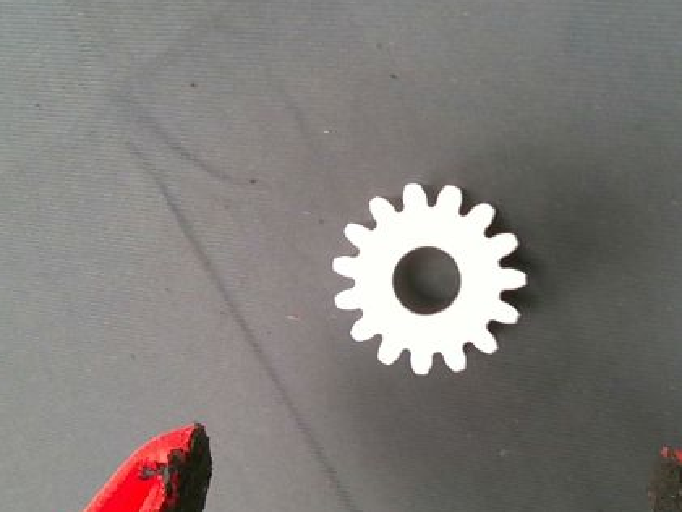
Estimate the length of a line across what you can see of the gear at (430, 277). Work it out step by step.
Actual span ~ 3.6 cm
Edges: (354, 282), (524, 273)
Span in the image = sqrt((524 - 354)**2 + (282 - 273)**2) = 170 px
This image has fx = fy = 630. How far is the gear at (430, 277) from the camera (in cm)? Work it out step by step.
Distance from the camera = focal length * actual span / span in the image = 630 * 3.6 / 170 = 13.3 cm
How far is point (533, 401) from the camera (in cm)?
15.7
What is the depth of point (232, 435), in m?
0.17
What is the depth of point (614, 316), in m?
0.15
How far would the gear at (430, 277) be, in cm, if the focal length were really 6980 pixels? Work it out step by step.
Distance from the camera = focal length * actual span / span in the image = 6980 * 3.6 / 170 = 147.8 cm
